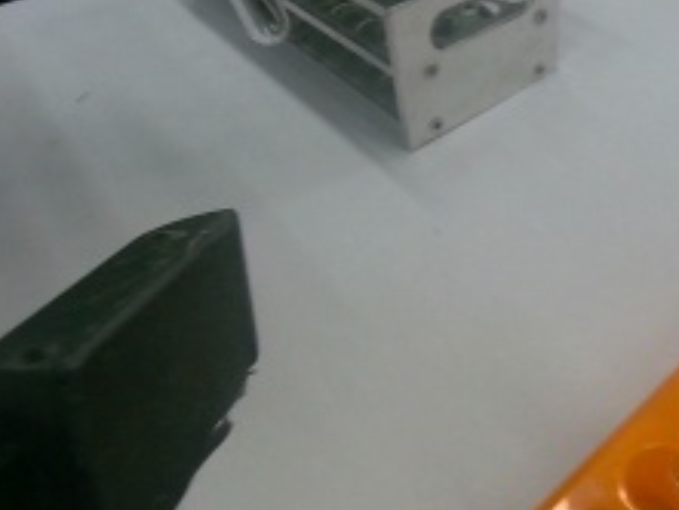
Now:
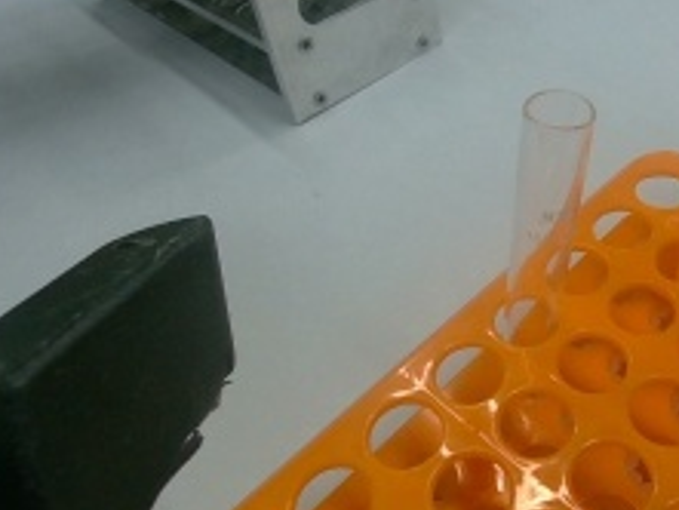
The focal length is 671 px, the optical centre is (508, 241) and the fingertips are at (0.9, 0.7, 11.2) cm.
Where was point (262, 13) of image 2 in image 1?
[395, 39]
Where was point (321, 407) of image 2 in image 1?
[458, 476]
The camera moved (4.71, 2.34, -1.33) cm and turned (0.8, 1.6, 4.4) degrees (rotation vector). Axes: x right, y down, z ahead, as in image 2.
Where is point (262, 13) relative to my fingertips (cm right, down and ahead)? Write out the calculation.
In image 1: (395, 39)
Lens distortion: small
Without the rotation = (395, 39) rotated by (-0.8, -1.6, -4.4) degrees = (361, 58)
Parallax in x = 361 − 262 = 99 px
Pixels from centre = 361 − 508 = -147 px
Depth = (focal length × move right − pixels from centre × move ahead) / parallax = (671 × 4.71 − (-147) × (-1.33)) / 99 = (3160.41 − 195.51) / 99 = 2964.9 / 99 = 29.9 cm
Right of the camera ≈ -11.1 cm
Down from the camera ≈ -10.3 cm
Offset = (right, down, depth) − fingertips = (-11.1, -10.3, 29.9) − (0.9, 0.7, 11.2) = (-12.0, -11.0, 18.7) cm
Would the fingertips close on that exact spot? no
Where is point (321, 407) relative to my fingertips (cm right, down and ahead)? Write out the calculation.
In image 1: (458, 476)
Lens distortion: small
Without the rotation = (458, 476) rotated by (-0.8, -1.6, -4.4) degrees = (458, 491)
Parallax in x = 458 − 321 = 137 px
Pixels from centre = 458 − 508 = -50 px
Depth = (focal length × move right − pixels from centre × move ahead) / parallax = (671 × 4.71 − (-50) × (-1.33)) / 137 = (3160.41 − 66.5) / 137 = 3093.91 / 137 = 22.6 cm
Right of the camera = (x − centre x) × depth / focal length = (321 − 508) × 22.6 / 671 = -6.3 cm
Down from the camera = (y − centre y) × depth / focal length = (407 − 241) × 22.6 / 671 = 5.6 cm
Offset = (right, down, depth) − fingertips = (-6.3, 5.6, 22.6) − (0.9, 0.7, 11.2) = (-7.2, 4.9, 11.4) cm
Would the fingertips close on that exact spot? no
